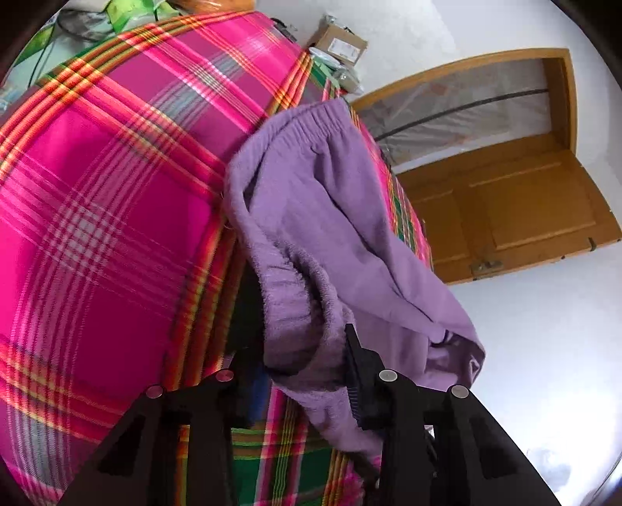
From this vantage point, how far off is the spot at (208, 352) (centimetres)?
roughly 10.4cm
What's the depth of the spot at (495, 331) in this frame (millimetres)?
roughly 1032mm
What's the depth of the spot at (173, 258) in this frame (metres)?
roughly 0.100m
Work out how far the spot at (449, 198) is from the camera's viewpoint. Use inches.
roughly 52.5in
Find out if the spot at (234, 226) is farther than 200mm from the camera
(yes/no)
no
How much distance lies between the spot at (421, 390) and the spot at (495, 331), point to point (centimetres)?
roughly 143.5cm
